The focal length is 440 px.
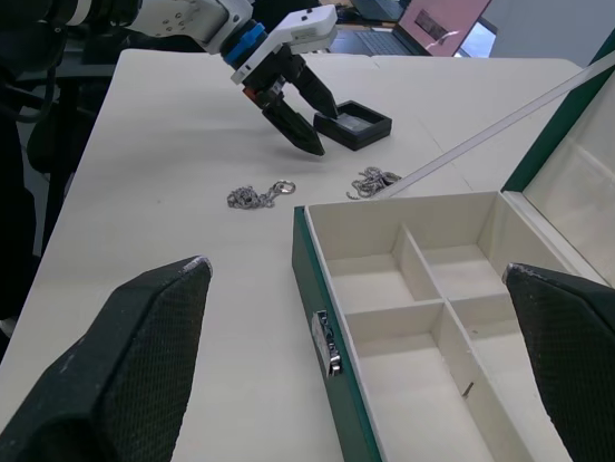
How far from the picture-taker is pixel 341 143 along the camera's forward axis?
0.478 m

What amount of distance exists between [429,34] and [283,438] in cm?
100.5

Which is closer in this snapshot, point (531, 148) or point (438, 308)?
point (438, 308)

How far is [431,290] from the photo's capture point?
0.288m

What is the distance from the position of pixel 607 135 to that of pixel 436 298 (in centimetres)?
15.7

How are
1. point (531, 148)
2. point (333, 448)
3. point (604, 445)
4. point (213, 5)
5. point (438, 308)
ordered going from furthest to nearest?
point (213, 5) > point (531, 148) > point (438, 308) > point (333, 448) > point (604, 445)

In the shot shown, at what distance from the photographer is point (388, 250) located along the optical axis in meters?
0.341

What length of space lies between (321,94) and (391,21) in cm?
111.3

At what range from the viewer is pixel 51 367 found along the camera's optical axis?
0.061 meters

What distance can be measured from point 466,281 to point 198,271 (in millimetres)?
278

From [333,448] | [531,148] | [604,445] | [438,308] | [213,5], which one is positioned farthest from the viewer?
[213,5]

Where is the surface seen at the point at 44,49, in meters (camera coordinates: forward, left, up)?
(0.337, 0.198, 0.136)

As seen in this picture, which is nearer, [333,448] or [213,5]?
[333,448]

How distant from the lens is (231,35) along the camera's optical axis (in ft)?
1.347

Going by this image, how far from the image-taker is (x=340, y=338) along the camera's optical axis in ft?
0.733

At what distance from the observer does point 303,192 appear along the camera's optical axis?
407mm

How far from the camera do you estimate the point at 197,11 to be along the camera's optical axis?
0.388 metres

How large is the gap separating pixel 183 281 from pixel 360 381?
0.141 m

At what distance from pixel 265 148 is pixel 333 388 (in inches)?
11.18

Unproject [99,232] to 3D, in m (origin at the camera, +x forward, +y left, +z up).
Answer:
(0.350, 0.164, -0.002)

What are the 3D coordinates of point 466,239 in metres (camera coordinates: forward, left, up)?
(0.354, -0.131, -0.007)

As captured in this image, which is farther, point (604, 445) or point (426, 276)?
point (426, 276)

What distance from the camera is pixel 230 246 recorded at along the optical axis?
1.143 feet
